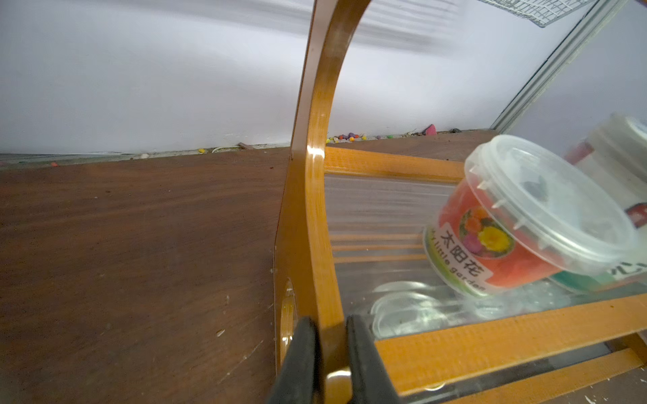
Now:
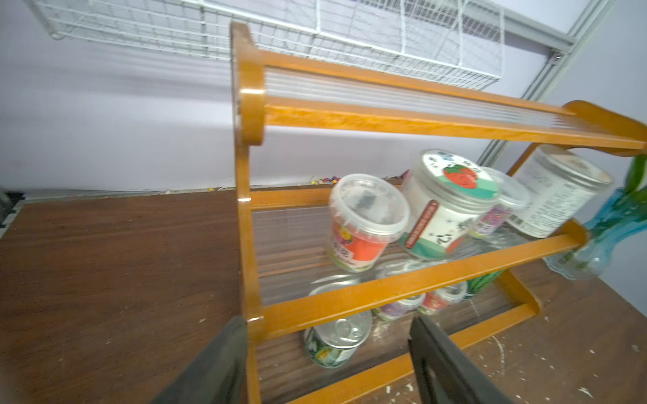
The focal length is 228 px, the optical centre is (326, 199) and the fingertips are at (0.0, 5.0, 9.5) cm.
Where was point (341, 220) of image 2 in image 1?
[501, 215]
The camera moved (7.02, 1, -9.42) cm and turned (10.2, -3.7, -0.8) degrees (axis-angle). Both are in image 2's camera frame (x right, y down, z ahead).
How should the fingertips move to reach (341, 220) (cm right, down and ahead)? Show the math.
In image 1: (501, 215)
Lens distortion: small
With the camera's turn undone = (501, 215) rotated by (-10.2, 3.7, 0.8) degrees = (531, 262)
Shift in x = 531 - 341 = 190 px
Pixels from centre = 531 - 326 = 205 px
Depth = (focal length * move right - pixels from centre * move ahead) / shift = (228 * 7.02 - 205 * (-9.42)) / 190 = (1600.56 - (-1931.1)) / 190 = 3531.66 / 190 = 18.6 cm
Right of the camera = (x - centre x) * depth / focal length = (341 - 326) * 18.6 / 228 = 1.2 cm
Down from the camera = (y - centre y) * depth / focal length = (220 - 199) * 18.6 / 228 = 1.7 cm
From the fingertips = (right, down, depth) - fingertips = (1.2, 1.7, 18.6) - (0.0, 5.0, 9.5) = (1.2, -3.3, 9.1) cm
Would the fingertips close on that exact spot? no
